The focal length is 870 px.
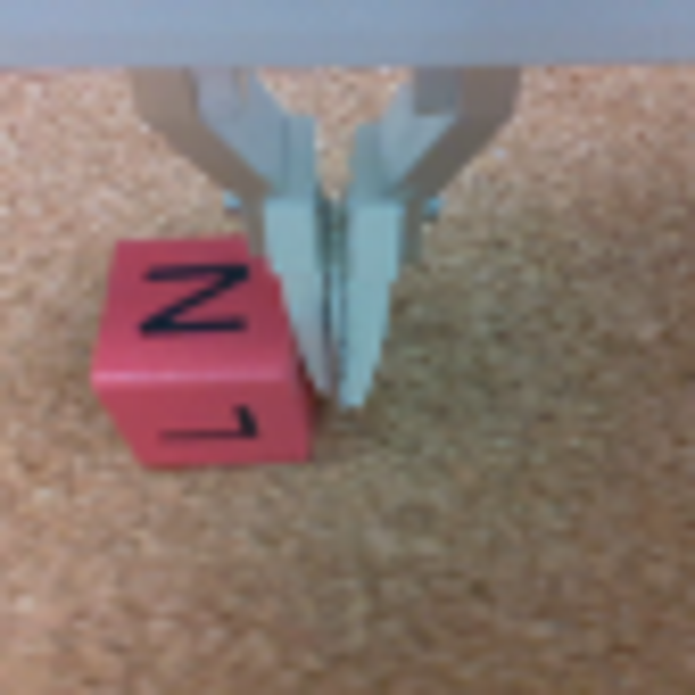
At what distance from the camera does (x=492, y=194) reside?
21.9 centimetres

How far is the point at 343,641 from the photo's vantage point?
0.161m

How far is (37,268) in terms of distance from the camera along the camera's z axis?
213 mm

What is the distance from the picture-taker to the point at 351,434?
0.604 ft

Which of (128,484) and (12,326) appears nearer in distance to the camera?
(128,484)

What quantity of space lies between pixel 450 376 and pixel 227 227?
2.70 inches

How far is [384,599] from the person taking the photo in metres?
0.165

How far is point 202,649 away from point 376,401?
0.200ft

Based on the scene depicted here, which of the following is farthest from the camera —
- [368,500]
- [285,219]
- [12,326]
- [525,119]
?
[525,119]

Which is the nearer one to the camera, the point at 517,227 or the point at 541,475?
the point at 541,475

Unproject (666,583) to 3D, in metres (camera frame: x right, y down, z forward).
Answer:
(0.058, 0.044, 0.163)

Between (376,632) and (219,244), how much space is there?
0.084m

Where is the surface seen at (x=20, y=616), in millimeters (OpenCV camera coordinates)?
(-64, 51, 168)

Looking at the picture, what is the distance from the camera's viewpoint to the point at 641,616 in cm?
16.0

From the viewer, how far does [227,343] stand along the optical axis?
0.544 feet

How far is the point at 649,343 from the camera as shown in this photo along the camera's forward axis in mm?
192

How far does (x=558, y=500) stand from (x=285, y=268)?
7.2 cm

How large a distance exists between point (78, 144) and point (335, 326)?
10.7cm

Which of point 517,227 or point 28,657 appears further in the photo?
point 517,227

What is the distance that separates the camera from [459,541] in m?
0.170

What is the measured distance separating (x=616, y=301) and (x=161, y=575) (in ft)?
0.378

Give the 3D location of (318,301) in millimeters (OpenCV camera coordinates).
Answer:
(-7, -9, 160)

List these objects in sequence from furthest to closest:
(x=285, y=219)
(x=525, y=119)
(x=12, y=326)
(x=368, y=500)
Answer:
(x=525, y=119)
(x=12, y=326)
(x=368, y=500)
(x=285, y=219)
